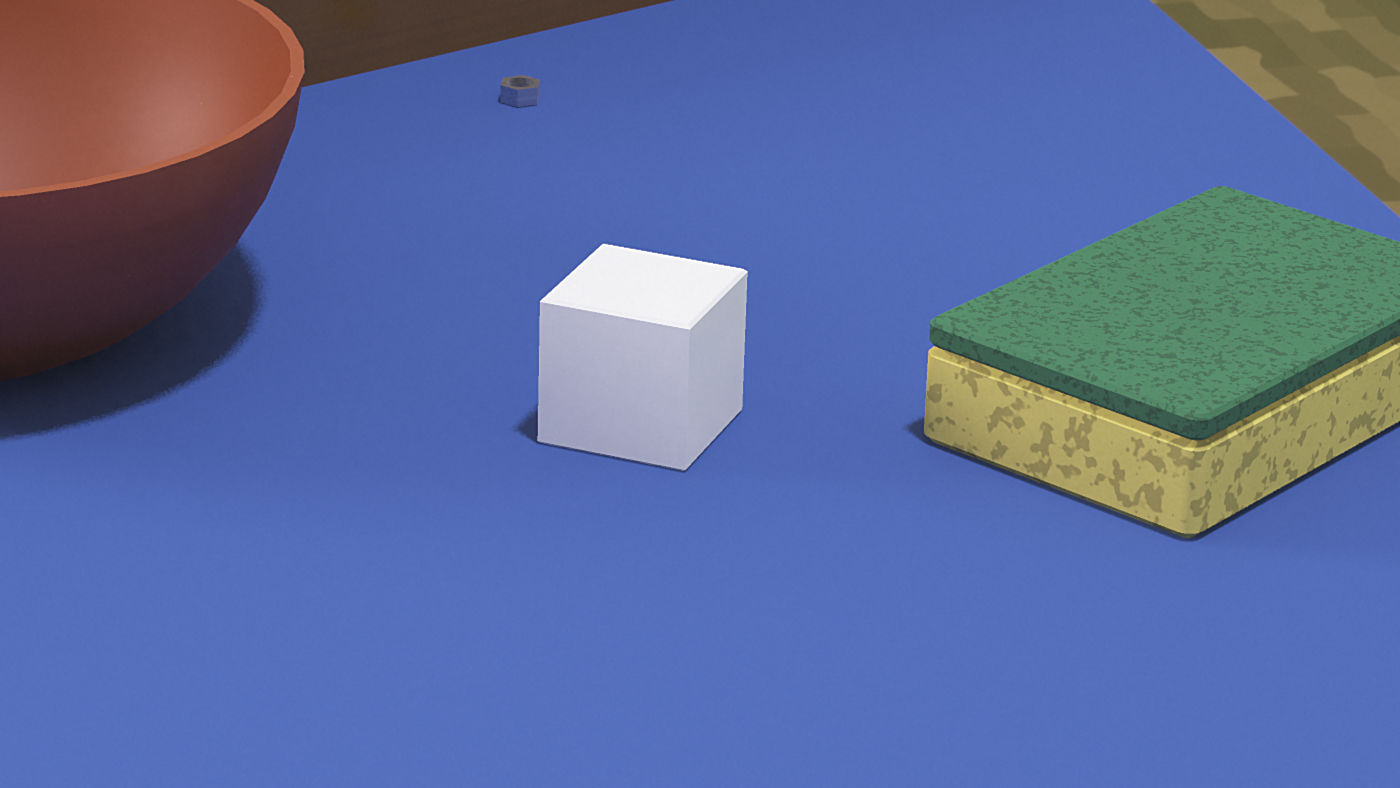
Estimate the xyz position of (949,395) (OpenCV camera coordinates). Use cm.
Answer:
(5.4, 0.0, 92.7)

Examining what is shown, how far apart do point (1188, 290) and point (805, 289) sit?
107mm

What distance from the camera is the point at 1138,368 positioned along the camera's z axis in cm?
90.5

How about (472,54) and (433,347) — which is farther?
(472,54)

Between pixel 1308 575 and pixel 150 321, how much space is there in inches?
10.23

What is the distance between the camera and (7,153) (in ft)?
3.357

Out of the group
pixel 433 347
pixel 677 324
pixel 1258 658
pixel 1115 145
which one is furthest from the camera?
pixel 1115 145

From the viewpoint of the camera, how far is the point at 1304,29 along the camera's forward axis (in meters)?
3.964

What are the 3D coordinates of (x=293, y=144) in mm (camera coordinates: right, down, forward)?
(-102, -63, 1085)

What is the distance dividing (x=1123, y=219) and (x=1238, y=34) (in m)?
2.930

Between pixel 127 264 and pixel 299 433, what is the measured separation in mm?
54

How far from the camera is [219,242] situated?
93.5cm

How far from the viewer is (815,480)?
91.7cm

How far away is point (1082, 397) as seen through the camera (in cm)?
90.2

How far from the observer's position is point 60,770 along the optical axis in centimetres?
79.6

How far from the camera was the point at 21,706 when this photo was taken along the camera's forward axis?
817 millimetres

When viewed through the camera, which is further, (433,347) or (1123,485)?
(433,347)
